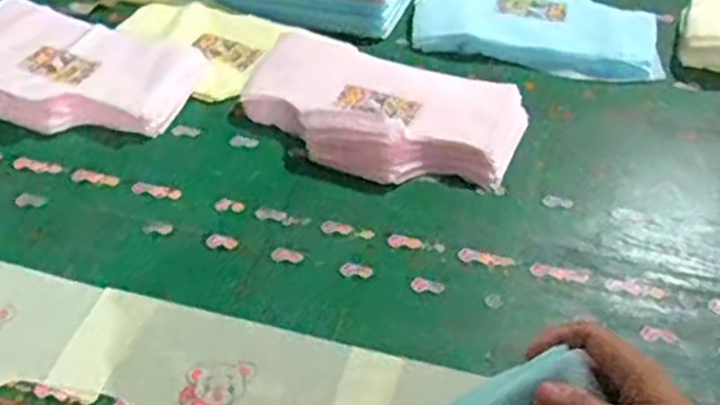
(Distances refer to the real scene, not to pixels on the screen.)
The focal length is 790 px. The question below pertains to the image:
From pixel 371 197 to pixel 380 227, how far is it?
3.9 cm

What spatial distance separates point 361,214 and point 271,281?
12.2cm

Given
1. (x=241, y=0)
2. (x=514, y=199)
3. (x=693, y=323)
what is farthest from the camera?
(x=241, y=0)

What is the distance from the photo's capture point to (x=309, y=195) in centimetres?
88.5

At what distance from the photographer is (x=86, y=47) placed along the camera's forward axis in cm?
101.9

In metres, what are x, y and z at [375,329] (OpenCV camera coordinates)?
(0.017, 0.122, 0.770)

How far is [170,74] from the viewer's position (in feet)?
3.277

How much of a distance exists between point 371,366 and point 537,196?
11.31 inches

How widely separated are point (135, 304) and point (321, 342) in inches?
7.62

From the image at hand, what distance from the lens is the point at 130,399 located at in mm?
730

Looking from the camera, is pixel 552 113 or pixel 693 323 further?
pixel 552 113

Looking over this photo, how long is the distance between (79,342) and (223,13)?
515mm

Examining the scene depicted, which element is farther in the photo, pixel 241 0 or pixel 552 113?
pixel 241 0

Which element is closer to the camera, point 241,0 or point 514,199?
point 514,199

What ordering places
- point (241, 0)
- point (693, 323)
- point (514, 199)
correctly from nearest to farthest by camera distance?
point (693, 323)
point (514, 199)
point (241, 0)

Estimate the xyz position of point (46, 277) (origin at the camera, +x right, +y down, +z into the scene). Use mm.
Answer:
(-320, 76, 830)

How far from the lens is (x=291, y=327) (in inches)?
30.54

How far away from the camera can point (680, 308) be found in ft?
2.498

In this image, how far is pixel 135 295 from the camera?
80.5 centimetres

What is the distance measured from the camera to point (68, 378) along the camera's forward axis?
0.746 m

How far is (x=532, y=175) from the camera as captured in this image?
89.9cm

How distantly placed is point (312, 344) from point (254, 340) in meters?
0.055

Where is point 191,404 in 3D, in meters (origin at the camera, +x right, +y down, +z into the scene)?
(-0.150, 0.181, 0.724)
